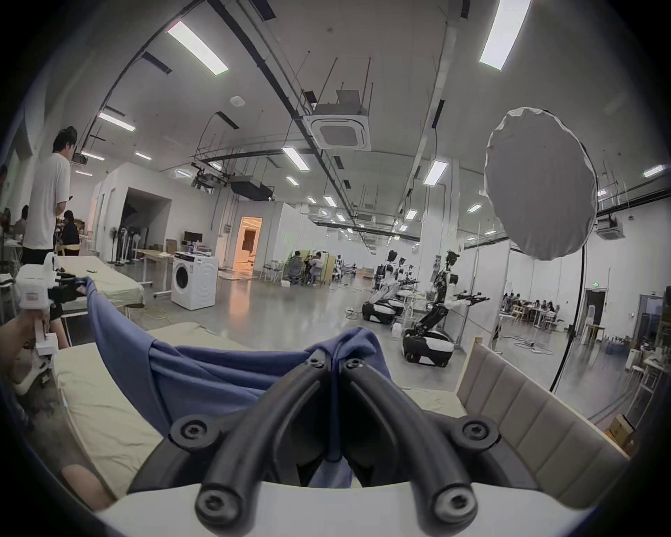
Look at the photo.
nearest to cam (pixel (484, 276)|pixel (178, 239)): Pixel (484, 276).
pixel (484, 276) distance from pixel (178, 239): 8.99 m.
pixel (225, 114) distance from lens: 4.56 m.
